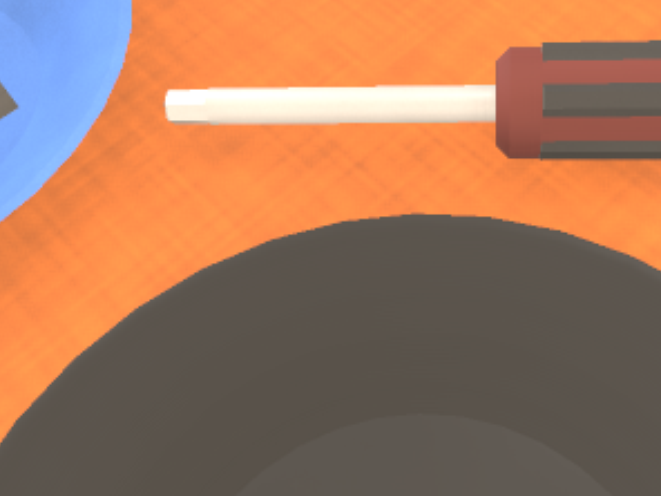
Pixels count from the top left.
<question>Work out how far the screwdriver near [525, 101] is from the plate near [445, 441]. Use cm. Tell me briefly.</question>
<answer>About 7.4 cm apart.</answer>
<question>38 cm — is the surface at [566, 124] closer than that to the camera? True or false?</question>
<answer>true</answer>
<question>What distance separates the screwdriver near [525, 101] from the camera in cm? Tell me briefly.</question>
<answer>Looks like 17.9 cm.</answer>
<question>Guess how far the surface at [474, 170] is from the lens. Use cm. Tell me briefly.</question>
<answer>20.0 cm, roughly.</answer>
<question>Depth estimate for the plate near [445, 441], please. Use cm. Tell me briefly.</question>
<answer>Depth: 16.4 cm.</answer>
